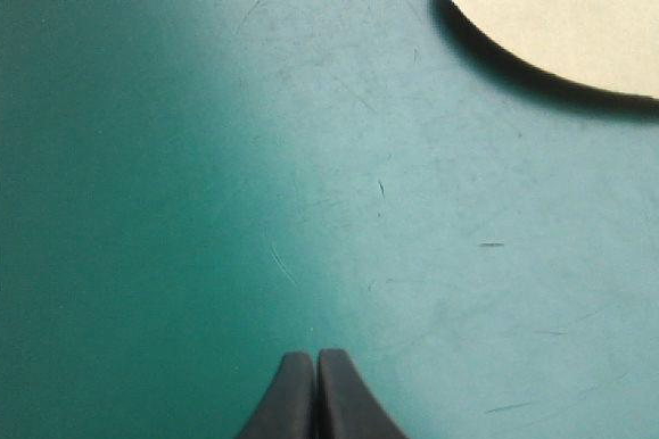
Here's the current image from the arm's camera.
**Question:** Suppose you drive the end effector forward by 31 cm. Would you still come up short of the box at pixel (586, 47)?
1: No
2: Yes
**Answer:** 1

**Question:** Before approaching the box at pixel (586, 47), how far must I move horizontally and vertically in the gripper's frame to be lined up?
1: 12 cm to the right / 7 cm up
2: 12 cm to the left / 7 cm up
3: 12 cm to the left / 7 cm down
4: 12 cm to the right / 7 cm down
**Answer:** 1

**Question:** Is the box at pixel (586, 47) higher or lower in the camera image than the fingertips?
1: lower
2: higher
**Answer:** 2

